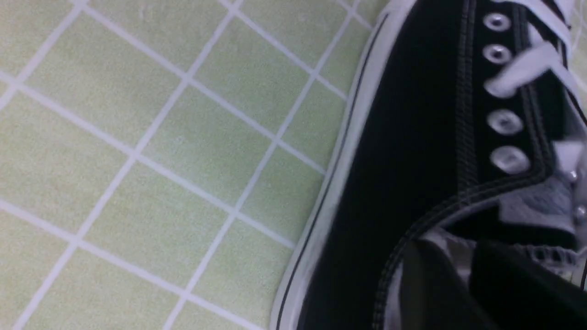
What is the depth value of the sneaker at <404, 137>?
A) 16.6 centimeters B) 35.6 centimeters
Answer: A
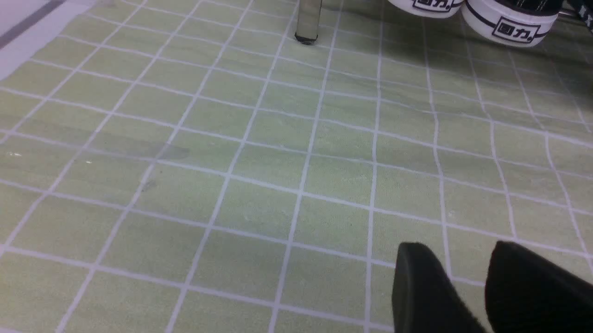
What is the depth value of point <74, 160>?
A) 74.4 centimeters B) 44.6 centimeters C) 26.7 centimeters D) 16.0 centimeters
Answer: C
